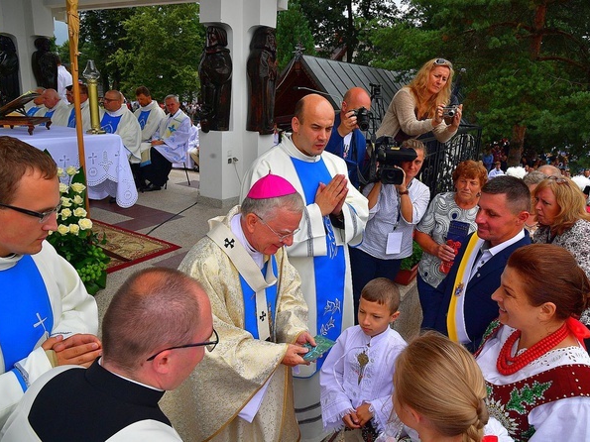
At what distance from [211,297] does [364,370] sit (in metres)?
0.90

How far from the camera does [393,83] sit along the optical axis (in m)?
11.4

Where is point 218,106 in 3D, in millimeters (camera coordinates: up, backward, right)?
(1625, -6593, -1081)

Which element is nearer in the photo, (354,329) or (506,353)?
(506,353)

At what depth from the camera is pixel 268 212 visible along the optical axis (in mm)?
2076

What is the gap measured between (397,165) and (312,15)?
23.4m

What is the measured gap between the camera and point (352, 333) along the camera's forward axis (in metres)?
2.49

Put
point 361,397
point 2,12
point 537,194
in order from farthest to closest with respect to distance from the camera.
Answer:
point 2,12 > point 537,194 > point 361,397

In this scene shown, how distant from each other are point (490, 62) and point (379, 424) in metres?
10.6

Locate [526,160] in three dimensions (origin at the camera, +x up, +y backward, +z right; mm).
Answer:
(2392, -17954, 9067)

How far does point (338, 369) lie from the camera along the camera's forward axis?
252cm

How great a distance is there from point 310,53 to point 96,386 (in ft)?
66.2

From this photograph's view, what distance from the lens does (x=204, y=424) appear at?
2.11m

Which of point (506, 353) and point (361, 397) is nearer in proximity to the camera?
point (506, 353)

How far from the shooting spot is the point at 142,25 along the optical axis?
2220cm

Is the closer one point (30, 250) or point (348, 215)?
point (30, 250)

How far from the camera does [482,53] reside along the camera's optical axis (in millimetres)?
10901

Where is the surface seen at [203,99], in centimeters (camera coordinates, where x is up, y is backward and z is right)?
(174, -665, -130)

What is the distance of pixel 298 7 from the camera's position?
68.9 feet

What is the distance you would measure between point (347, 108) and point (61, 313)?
239 cm

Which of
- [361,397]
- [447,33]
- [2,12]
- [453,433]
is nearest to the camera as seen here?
[453,433]

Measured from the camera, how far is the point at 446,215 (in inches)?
127

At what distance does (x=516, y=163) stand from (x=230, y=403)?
40.9 ft
